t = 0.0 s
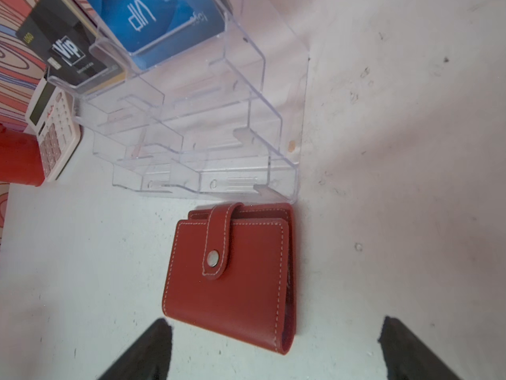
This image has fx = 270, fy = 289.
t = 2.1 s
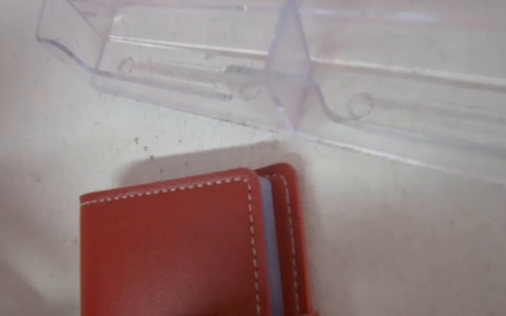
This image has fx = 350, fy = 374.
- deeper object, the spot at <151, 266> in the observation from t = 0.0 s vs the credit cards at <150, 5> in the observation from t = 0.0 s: The spot at <151, 266> in the observation from t = 0.0 s
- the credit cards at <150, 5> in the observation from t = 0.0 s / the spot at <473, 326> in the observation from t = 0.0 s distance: 21.3 cm
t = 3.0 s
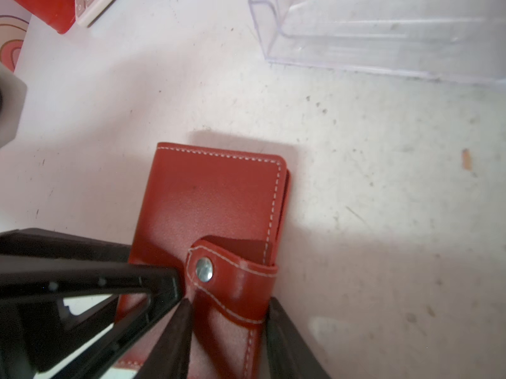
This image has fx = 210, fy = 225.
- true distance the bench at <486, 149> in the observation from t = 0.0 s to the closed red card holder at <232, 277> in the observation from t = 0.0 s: 15.2 cm
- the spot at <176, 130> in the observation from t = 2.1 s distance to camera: 13.3 cm
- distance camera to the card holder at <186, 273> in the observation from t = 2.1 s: 9.3 cm
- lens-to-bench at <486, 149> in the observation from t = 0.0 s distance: 11.3 cm
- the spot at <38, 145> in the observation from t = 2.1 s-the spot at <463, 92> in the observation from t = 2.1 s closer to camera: The spot at <463, 92> in the observation from t = 2.1 s
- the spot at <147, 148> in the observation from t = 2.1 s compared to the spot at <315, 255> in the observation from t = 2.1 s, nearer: The spot at <315, 255> in the observation from t = 2.1 s
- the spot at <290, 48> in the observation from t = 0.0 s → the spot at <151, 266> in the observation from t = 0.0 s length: 22.3 cm
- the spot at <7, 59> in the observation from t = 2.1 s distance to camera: 18.7 cm
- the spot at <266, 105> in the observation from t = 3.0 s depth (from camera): 12.0 cm
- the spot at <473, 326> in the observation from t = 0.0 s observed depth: 10.9 cm
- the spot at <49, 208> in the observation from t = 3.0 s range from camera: 20.9 cm
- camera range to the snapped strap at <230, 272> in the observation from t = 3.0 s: 8.5 cm
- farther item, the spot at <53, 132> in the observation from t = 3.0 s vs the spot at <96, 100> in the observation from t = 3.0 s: The spot at <53, 132> in the observation from t = 3.0 s
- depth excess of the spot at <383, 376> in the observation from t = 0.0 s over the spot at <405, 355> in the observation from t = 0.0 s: 5.3 cm
